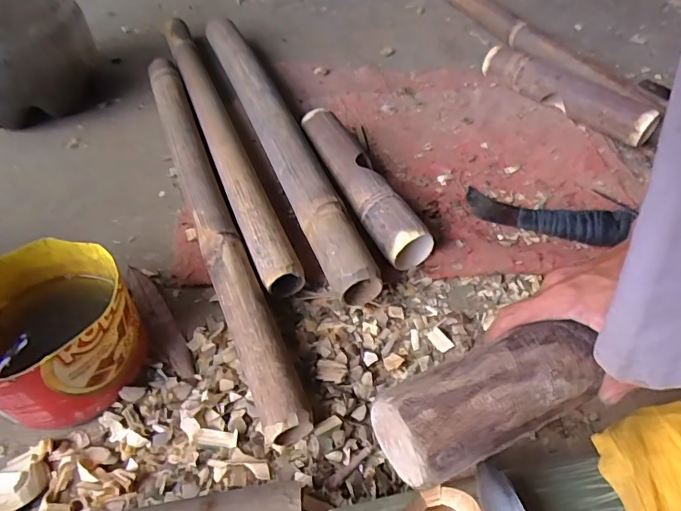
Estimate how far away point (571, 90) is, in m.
0.74
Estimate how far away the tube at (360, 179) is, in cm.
63.2
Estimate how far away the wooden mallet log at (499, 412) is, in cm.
33.6
